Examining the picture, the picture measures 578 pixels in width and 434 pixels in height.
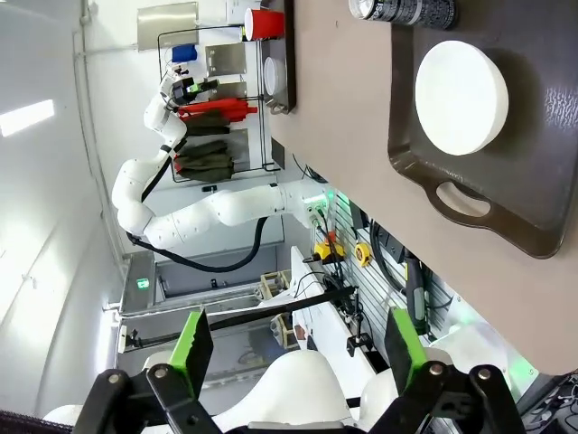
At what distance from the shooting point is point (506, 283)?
0.306 m

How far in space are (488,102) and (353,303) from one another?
0.925 m

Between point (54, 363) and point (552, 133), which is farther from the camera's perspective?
point (54, 363)

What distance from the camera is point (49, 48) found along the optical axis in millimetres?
2341

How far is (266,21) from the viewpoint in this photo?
0.772m

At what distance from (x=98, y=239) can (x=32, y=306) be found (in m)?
1.553

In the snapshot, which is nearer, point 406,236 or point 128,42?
point 406,236

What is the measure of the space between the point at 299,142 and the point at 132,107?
3407mm

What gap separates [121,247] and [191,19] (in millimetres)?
2993

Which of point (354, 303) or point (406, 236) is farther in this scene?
point (354, 303)

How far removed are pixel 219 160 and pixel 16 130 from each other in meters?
2.431

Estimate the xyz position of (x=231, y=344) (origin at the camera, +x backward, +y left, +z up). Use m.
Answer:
(-3.774, 0.753, -1.457)

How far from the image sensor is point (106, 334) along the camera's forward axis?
312.6 cm

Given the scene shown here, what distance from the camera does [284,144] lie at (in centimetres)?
107.7

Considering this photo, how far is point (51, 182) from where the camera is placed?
2.524 metres

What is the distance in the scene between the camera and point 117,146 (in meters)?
3.608

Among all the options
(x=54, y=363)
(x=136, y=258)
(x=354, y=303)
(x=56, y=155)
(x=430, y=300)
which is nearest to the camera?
(x=430, y=300)

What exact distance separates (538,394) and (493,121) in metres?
0.453

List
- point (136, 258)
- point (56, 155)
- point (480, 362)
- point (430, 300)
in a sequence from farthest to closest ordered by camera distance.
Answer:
1. point (136, 258)
2. point (56, 155)
3. point (430, 300)
4. point (480, 362)

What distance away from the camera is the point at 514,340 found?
29.5 cm

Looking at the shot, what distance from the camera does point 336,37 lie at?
22.76 inches

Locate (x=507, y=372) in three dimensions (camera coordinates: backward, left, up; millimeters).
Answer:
(-430, -359, -248)

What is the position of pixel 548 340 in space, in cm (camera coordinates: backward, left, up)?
(-24.7, -26.0, -11.8)
